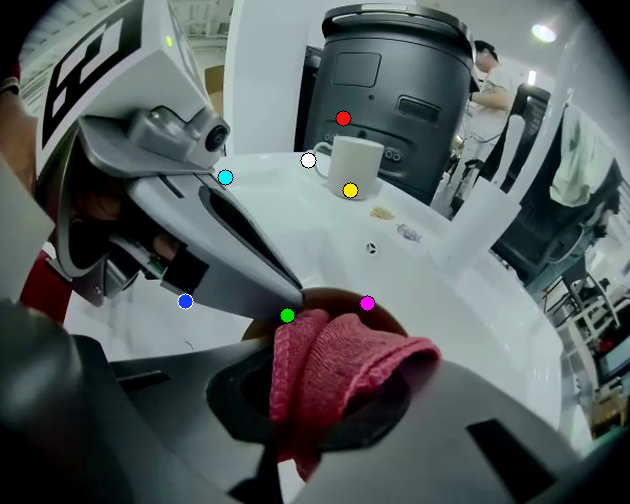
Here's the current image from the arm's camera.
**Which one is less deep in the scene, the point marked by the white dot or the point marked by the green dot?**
Going with the point marked by the green dot.

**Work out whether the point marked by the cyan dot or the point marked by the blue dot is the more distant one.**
The point marked by the cyan dot is further away.

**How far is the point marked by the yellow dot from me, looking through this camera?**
The point marked by the yellow dot sits about 25.5 cm away.

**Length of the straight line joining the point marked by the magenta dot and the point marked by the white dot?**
Somewhere around 40.6 cm.

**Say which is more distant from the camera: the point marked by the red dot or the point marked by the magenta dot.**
The point marked by the red dot sits farther back.

